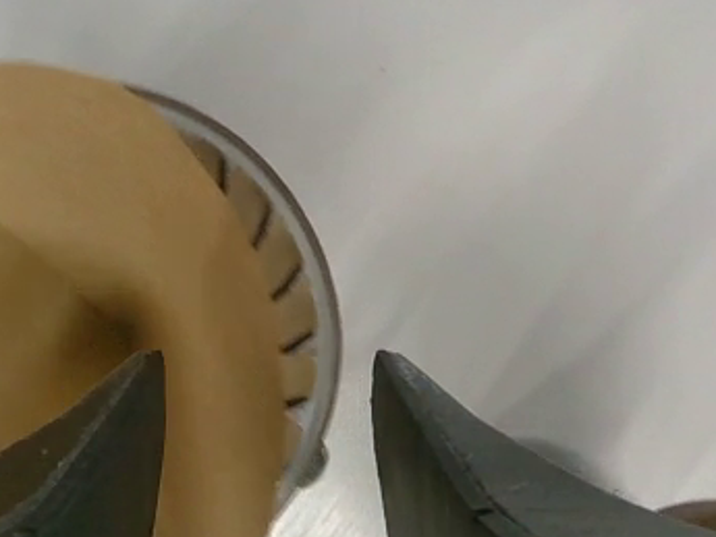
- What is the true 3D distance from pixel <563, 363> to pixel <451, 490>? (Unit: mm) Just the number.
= 281
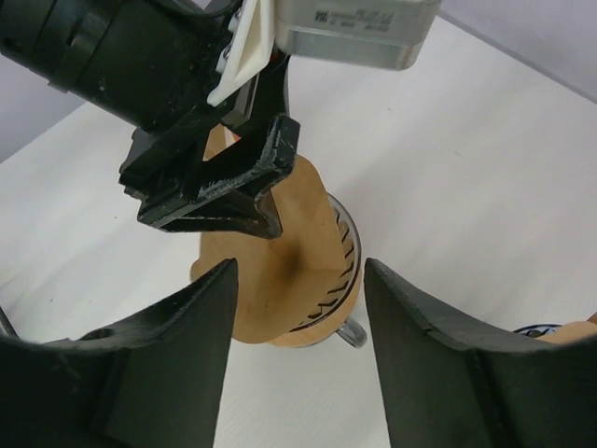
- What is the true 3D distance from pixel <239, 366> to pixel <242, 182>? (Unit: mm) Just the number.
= 289
